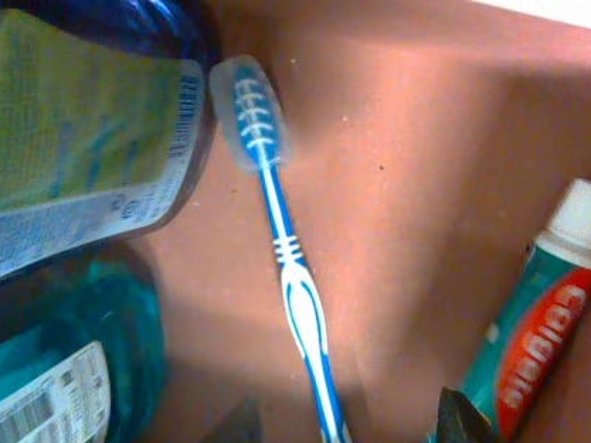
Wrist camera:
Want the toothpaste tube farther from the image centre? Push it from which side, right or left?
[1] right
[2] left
2

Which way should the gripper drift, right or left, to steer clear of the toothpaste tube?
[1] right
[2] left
2

